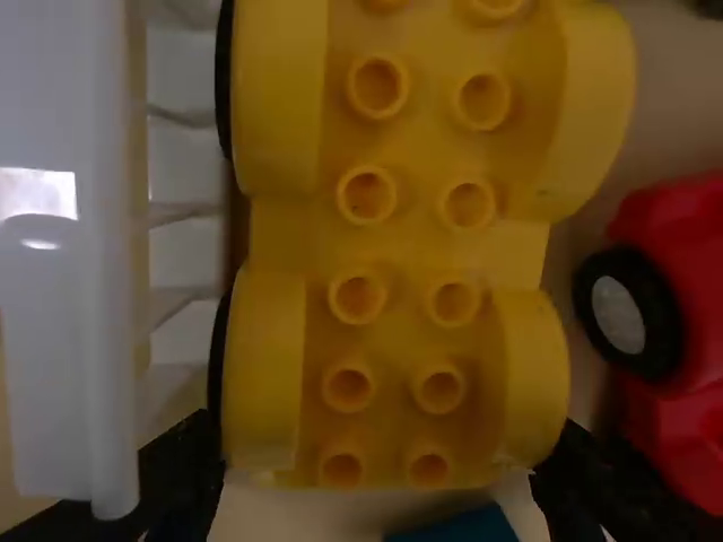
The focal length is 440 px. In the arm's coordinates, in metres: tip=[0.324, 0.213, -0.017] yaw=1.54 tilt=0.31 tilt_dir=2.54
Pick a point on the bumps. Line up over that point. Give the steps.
Bumps: pixel (368, 193)
Where the gripper would land: (373, 435)
Error right in the image ≈ -0.003 m
Error up in the image ≈ 0.051 m
Image right, in the arm's axes = (cos(yaw), sin(yaw)) = (cos(1.54), sin(1.54)) = (0.031, 1.000)
Image up, in the arm's axes = (-sin(yaw), cos(yaw)) = (-1.000, 0.031)
Move = error right × image right + error up × image up = -0.003 × (0.031, 1.000) + 0.051 × (-1.000, 0.031) = (-0.051, -0.001) m
New position = tip + move = (0.324, 0.213) + (-0.051, -0.001) = (0.273, 0.212) m
Length of the move = √((-0.051)² + (-0.001)²) = 0.051 m
Lined up before the move (within 0.02 m)? 0.051 ≥ 0.02, so no
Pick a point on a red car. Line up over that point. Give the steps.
Red car: pixel (700, 282)
Where the gripper would land: (373, 435)
Error right in the image ≈ 0.056 m
Error up in the image ≈ 0.036 m
Image right, in the arm's axes = (cos(yaw), sin(yaw)) = (cos(1.54), sin(1.54)) = (0.031, 1.000)
Image up, in the arm's axes = (-sin(yaw), cos(yaw)) = (-1.000, 0.031)
Move = error right × image right + error up × image up = 0.056 × (0.031, 1.000) + 0.036 × (-1.000, 0.031) = (-0.034, 0.057) m
New position = tip + move = (0.324, 0.213) + (-0.034, 0.057) = (0.290, 0.270) m
Length of the move = √((-0.034)² + 0.057²) = 0.066 m
Lined up before the move (within 0.02 m)? 0.066 ≥ 0.02, so no
